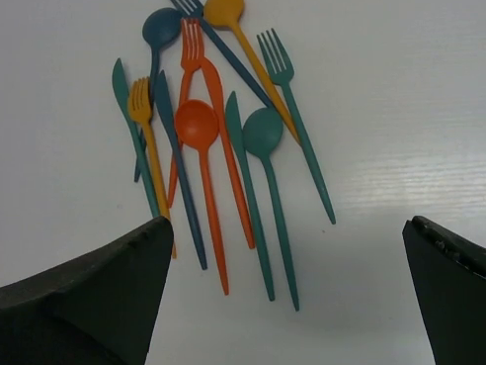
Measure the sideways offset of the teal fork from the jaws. 9 mm left.
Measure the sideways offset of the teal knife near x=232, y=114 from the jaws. 52 mm left.
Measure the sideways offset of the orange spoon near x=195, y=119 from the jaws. 85 mm left.
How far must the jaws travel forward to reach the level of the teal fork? 218 mm.
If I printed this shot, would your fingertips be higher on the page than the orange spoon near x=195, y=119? No.
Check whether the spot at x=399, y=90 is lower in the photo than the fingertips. No.
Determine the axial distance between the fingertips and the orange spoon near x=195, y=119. 184 mm.
